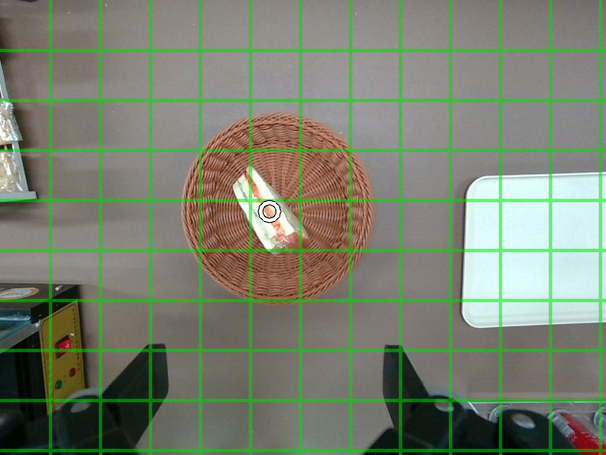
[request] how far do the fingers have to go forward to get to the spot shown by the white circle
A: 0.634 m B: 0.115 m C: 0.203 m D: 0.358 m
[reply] D
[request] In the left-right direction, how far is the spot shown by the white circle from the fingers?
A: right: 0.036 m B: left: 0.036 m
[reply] B
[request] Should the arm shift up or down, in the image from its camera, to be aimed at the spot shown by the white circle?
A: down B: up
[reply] B
